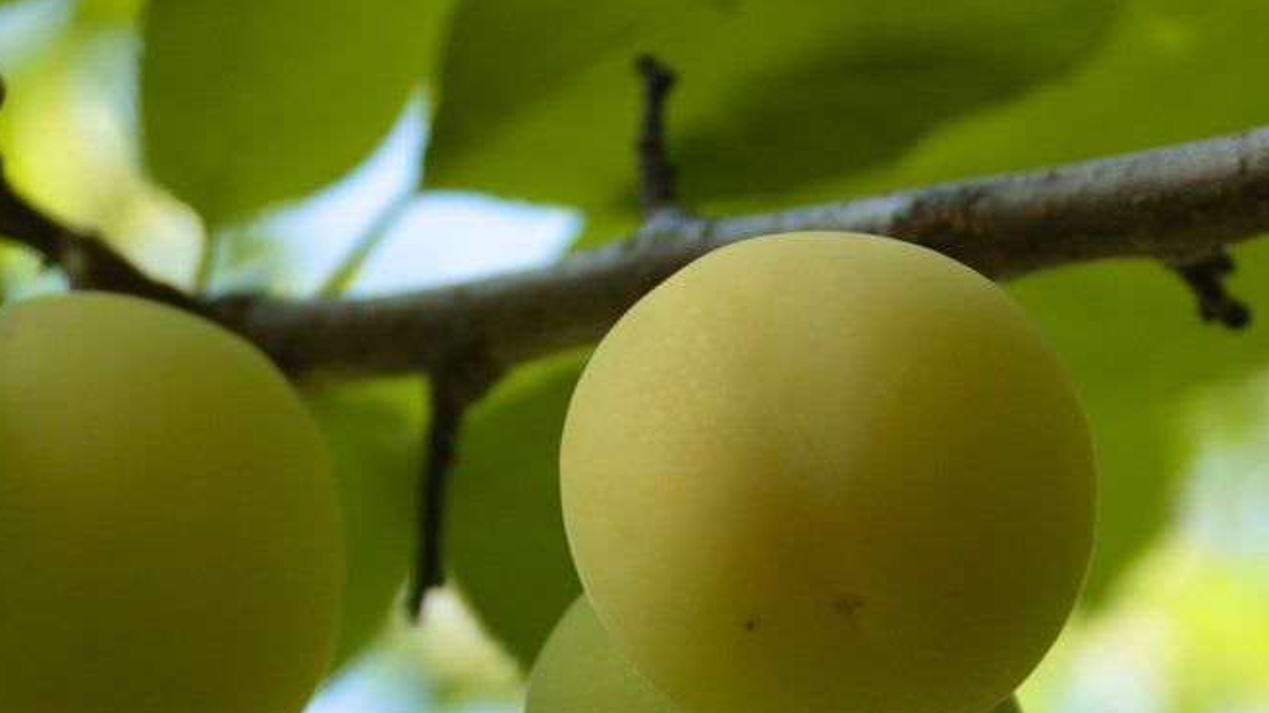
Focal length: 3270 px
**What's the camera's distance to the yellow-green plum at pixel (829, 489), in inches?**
around 7.8in

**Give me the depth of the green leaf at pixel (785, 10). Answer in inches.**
around 10.4in

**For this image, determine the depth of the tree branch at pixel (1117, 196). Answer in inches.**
around 8.7in

